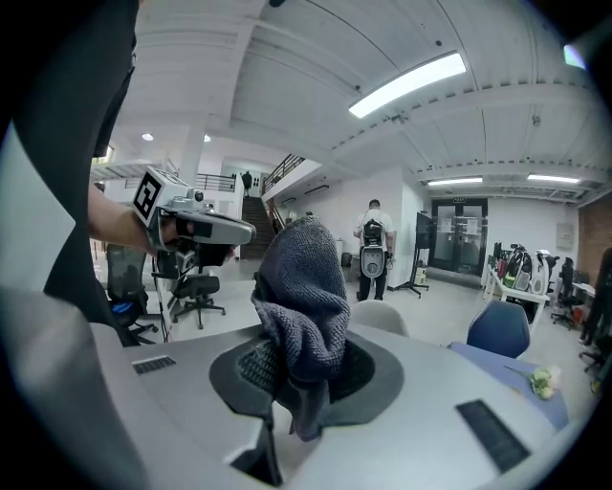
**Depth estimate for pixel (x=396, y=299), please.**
Roughly 2.591 metres from the viewpoint.

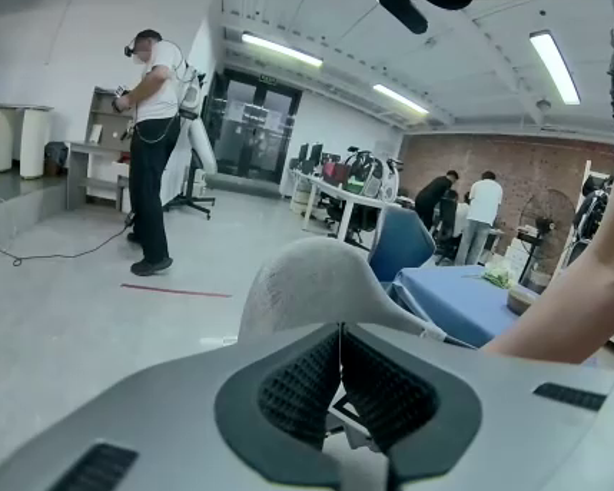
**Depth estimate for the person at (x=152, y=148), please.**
Roughly 1.165 metres from the viewpoint.

